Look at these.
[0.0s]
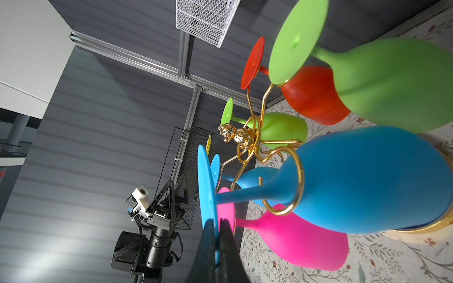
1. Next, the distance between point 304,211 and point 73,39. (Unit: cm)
98.8
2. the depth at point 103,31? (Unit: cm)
63.7
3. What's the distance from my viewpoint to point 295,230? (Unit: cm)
21.0
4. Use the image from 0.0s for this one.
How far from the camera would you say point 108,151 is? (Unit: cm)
68.6
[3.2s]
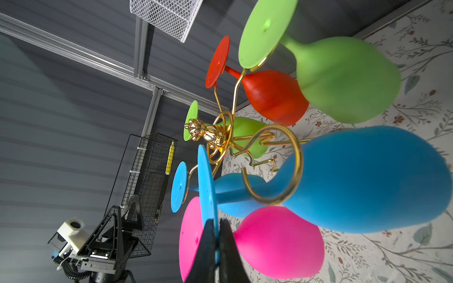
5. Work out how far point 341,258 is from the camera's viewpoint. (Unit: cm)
29.5
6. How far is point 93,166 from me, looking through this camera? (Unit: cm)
59.0
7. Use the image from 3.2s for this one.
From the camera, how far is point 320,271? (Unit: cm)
31.9
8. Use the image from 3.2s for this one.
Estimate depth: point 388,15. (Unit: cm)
33.1
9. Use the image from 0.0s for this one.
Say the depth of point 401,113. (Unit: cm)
17.1
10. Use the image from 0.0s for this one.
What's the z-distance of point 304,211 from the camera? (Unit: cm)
11.6
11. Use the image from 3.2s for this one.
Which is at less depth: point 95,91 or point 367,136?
point 367,136
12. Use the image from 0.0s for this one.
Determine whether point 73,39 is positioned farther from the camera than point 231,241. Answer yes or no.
Yes
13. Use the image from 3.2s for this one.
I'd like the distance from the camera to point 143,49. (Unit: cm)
53.3
